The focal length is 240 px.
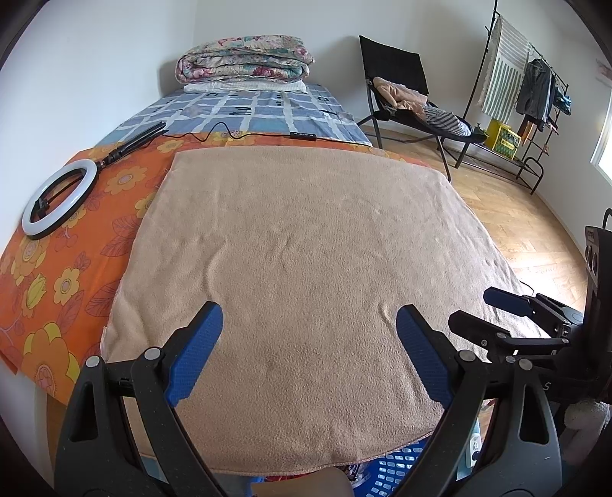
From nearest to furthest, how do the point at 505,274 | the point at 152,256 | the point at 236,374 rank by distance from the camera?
the point at 236,374 < the point at 152,256 < the point at 505,274

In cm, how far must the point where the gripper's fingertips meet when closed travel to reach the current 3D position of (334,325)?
12.3

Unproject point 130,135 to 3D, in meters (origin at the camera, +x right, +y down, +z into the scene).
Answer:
(-0.602, -0.363, 0.571)

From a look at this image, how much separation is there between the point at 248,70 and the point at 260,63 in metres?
0.071

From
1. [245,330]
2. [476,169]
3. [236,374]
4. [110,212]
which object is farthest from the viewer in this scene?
[476,169]

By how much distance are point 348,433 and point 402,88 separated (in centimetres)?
159.9

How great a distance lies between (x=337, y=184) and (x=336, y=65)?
1536mm

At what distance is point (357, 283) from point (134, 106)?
1201mm

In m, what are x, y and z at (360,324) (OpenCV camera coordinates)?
(0.058, 0.090, 0.242)

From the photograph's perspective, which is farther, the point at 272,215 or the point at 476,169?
the point at 476,169

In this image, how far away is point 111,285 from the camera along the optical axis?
22.3cm

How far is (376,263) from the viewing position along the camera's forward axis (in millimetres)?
306

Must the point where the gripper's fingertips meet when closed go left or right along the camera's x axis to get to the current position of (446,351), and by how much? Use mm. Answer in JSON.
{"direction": "right", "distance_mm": 50}

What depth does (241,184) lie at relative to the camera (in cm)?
37.9

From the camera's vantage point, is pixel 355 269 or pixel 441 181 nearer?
pixel 355 269

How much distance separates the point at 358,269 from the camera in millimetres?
295

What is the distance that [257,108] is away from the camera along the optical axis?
0.791 meters

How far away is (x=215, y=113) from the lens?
2.369 feet

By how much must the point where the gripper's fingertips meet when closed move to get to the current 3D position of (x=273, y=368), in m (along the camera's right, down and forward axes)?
(-0.032, 0.086, 0.069)

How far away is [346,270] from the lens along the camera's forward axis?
291 mm

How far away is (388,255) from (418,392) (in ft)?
0.624

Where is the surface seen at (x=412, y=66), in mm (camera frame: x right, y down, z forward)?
(790, -1315, 1270)

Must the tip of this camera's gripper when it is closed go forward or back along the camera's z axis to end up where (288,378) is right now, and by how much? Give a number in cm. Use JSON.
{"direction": "forward", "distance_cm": 6.4}

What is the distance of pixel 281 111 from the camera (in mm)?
793

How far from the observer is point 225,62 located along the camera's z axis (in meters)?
0.910

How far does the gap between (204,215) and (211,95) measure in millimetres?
978

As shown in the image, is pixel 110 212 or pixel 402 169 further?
pixel 402 169
